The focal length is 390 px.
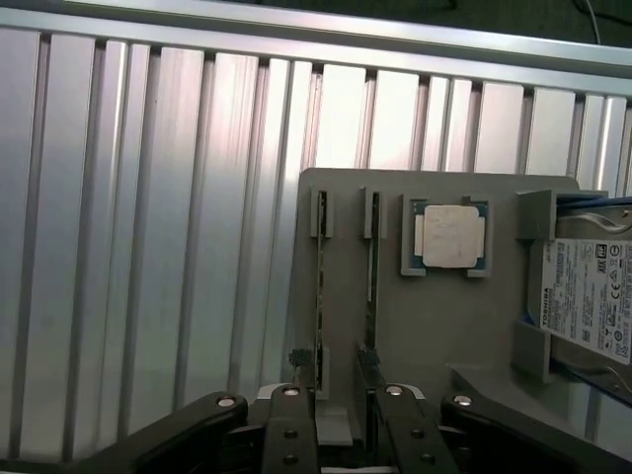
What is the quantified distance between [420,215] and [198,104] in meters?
0.181

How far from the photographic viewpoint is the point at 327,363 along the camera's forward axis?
26.4cm

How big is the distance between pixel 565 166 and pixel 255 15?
0.258 metres

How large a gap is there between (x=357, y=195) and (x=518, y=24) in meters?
1.177

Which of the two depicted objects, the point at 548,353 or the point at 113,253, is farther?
the point at 113,253

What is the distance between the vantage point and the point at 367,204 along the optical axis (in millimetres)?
259

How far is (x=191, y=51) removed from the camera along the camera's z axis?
11.20 inches

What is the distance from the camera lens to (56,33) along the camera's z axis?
0.285m

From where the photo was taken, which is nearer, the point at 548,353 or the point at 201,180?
the point at 548,353

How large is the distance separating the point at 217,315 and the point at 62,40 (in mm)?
232

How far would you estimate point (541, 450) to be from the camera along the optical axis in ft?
0.261

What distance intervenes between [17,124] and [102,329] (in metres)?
0.163

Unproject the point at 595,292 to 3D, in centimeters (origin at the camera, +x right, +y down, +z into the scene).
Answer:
(15.5, 2.8, 21.2)

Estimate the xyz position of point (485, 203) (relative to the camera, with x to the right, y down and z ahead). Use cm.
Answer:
(12.0, -2.7, 27.3)

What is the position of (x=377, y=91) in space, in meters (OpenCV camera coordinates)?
(0.047, -0.112, 0.288)

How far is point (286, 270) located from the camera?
0.947 feet

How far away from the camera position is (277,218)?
28.8 centimetres

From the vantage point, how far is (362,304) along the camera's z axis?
0.279 m

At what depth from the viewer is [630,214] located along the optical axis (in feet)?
0.642

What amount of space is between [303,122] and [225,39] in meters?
0.084
